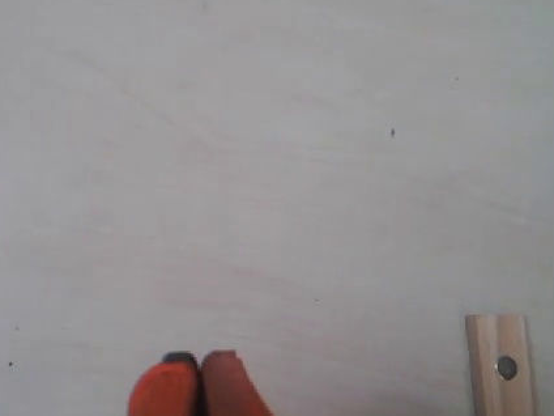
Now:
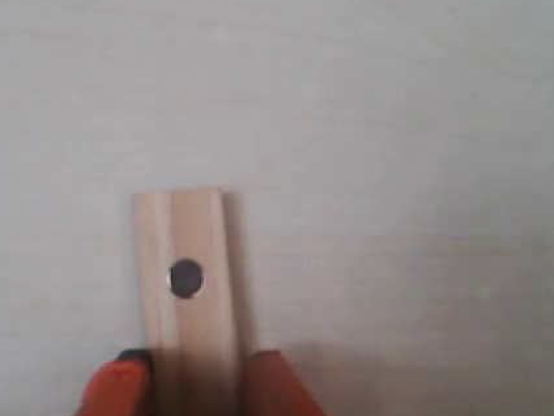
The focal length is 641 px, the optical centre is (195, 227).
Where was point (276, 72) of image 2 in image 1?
[529, 266]
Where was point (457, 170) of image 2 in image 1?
out of view
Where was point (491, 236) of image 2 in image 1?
out of view
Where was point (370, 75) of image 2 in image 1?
out of view
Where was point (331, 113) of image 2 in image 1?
out of view
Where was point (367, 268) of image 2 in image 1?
out of view
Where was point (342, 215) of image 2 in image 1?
out of view
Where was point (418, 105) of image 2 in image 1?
out of view
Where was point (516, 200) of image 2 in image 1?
out of view
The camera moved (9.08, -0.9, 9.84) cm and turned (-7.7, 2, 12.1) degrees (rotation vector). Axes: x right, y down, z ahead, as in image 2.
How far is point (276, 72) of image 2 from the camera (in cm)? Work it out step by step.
Same point in image 1: (529, 266)
Lens distortion: small
Without the rotation = (529, 266) rotated by (7.7, -2, -12.1) degrees = (495, 112)
Parallax in x = 495 − 276 = 219 px
Pixels from centre = 495 − 195 = 300 px
Depth = (focal length × move right − pixels from centre × move ahead) / parallax = (641 × 9.08 − 300 × 9.84) / 219 = (5820.28 − 2952) / 219 = 2868.28 / 219 = 13.1 cm
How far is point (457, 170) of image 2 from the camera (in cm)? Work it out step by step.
Same point in image 1: out of view, so can't triangulate
Depth ≈ 13.9 cm
